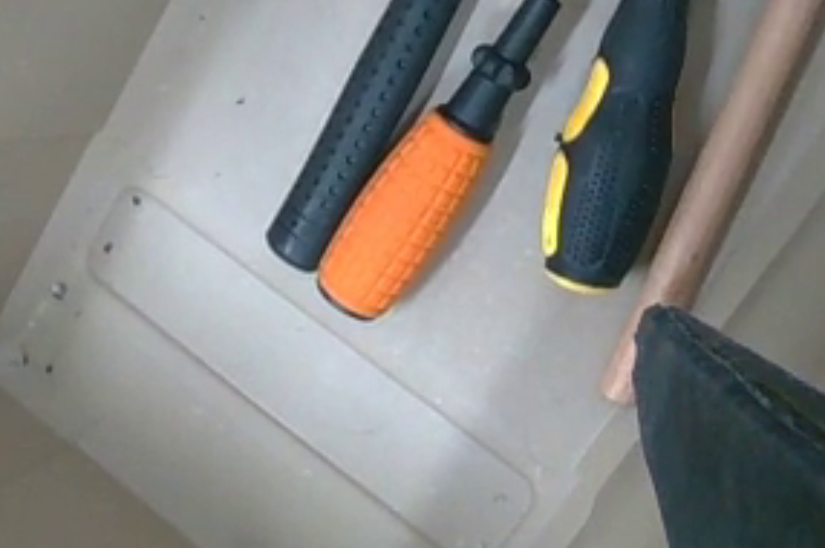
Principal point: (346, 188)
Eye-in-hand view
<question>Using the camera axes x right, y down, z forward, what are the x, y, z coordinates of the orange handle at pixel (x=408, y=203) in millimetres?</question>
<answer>17, 4, 313</answer>
